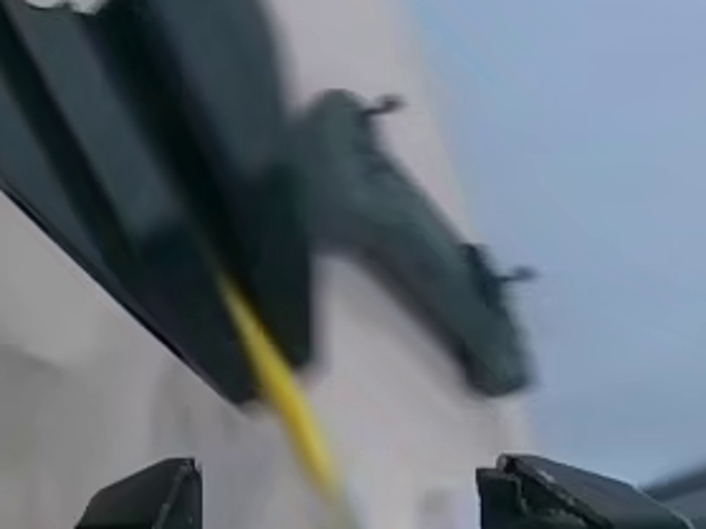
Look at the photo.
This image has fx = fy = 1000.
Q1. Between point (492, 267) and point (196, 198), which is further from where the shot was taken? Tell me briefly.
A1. Depth comparison of point (196, 198) and point (492, 267): the farther is point (492, 267).

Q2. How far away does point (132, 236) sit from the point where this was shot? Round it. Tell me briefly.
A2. The camera is separated from point (132, 236) by 11 cm.

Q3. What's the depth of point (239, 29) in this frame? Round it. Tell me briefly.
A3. The z-distance from the camera to point (239, 29) is 11 cm.

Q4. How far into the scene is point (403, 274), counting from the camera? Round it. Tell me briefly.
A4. The camera is separated from point (403, 274) by 50 cm.

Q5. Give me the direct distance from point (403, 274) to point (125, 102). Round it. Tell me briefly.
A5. A string stretched from point (403, 274) to point (125, 102) would measure 39 cm.

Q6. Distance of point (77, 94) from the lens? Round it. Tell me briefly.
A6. Seen from the camera, point (77, 94) lies at a depth of 11 cm.

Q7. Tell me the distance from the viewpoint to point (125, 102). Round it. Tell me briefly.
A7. The camera sees point (125, 102) at a depth of 11 cm.

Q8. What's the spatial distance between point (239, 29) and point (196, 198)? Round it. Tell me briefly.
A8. The Euclidean distance from point (239, 29) to point (196, 198) measures 2 cm.

